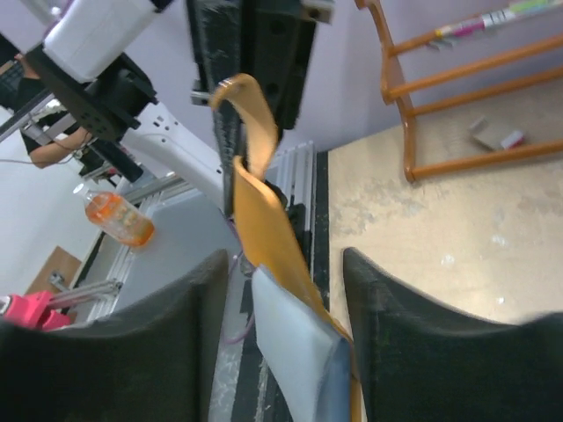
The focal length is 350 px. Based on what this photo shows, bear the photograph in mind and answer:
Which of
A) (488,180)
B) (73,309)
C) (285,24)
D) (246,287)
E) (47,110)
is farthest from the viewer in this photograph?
(47,110)

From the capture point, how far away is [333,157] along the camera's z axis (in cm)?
75.4

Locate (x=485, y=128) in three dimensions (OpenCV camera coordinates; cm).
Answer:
(33.1, -14.5, 57.2)

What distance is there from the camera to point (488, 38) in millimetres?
509

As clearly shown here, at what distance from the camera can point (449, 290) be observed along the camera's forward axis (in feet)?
1.490

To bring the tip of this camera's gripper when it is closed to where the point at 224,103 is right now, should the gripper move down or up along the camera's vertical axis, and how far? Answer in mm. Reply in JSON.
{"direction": "up", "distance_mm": 80}

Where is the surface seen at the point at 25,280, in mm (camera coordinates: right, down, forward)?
(-1814, 453, 2365)

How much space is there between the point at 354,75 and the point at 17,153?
9.079ft

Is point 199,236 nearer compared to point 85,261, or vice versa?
point 199,236

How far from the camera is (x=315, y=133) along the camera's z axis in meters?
0.799

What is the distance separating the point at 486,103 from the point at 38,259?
9.498ft

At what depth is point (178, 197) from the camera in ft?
3.250

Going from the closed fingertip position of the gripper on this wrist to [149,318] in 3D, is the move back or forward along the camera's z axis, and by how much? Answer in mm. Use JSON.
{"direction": "back", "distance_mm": 76}

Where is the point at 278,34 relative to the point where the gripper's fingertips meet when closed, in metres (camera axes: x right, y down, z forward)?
(-0.003, -0.109, 0.027)

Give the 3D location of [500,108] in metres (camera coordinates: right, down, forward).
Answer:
(0.370, -0.186, 0.592)

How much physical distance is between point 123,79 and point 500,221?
0.528 meters

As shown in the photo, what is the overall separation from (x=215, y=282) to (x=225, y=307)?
0.019 m

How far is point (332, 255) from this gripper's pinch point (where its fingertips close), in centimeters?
45.2

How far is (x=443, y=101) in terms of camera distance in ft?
2.137

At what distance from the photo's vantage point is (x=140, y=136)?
1.470ft

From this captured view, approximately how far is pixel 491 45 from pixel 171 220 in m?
0.794

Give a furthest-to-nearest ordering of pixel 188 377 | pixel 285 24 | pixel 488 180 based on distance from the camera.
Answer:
pixel 488 180 → pixel 285 24 → pixel 188 377

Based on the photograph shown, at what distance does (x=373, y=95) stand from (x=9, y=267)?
2.660 m

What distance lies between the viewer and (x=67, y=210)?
2711 mm

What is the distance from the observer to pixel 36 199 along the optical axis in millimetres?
2529

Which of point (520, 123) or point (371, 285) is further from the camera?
point (520, 123)

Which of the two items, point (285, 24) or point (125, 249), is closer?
point (285, 24)
